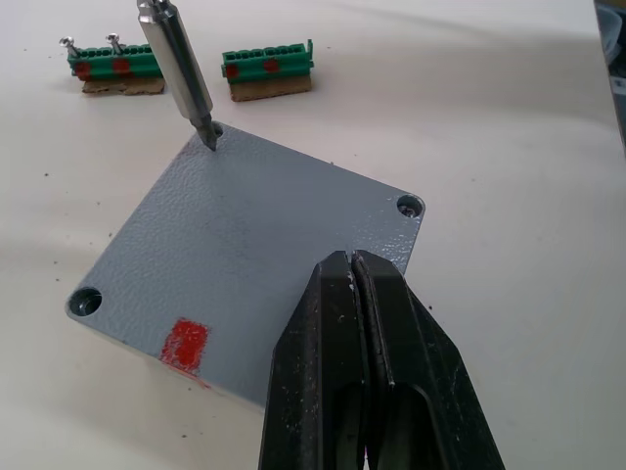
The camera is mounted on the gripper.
The distance from the camera to the point at (361, 247) is one hundred eight millimetres.
The z-distance from the camera to the point at (278, 67) is two hundred three millimetres.
The lid at (245, 255) is at a depth of one hundred six millimetres.
Between the point at (355, 70) and the point at (240, 59), the more distant from the lens is the point at (355, 70).
The nearer to the camera, of the point at (404, 351) and the point at (296, 204), is the point at (404, 351).
The z-distance from the camera to the point at (157, 35) is eighty-four millimetres.
